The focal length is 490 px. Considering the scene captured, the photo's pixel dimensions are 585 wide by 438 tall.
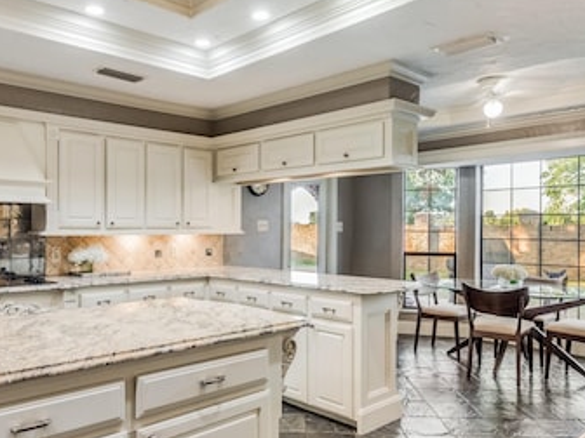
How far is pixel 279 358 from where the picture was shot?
202cm

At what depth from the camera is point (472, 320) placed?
4.71 meters

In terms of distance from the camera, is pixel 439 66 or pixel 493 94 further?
pixel 493 94

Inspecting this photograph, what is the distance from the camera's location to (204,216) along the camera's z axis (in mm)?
4963

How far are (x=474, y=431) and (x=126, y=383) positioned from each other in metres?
2.70

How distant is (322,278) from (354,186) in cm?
309

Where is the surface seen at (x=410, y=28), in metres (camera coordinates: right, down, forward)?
(0.67, -1.11, 2.98)

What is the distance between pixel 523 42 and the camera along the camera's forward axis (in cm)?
322

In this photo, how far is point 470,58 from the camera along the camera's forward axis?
3.51 meters

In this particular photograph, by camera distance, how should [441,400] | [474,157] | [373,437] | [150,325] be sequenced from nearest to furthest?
[150,325] → [373,437] → [441,400] → [474,157]

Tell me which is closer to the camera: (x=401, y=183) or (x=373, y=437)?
(x=373, y=437)

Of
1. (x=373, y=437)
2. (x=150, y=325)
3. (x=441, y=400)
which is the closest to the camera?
(x=150, y=325)

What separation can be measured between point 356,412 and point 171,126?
3139 millimetres

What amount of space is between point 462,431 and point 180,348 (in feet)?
8.28

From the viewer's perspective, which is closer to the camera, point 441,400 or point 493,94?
point 441,400

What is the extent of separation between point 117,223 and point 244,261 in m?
1.56

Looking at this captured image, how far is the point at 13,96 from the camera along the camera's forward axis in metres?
3.78

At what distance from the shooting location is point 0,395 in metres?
1.26

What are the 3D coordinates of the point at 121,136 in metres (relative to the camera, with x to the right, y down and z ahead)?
(-1.55, -0.74, 4.36)

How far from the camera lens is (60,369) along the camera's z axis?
1.33 meters

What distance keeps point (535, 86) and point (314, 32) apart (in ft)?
9.14

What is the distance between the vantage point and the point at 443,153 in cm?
616

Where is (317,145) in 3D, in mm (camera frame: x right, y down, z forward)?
(190, -597, 4092)
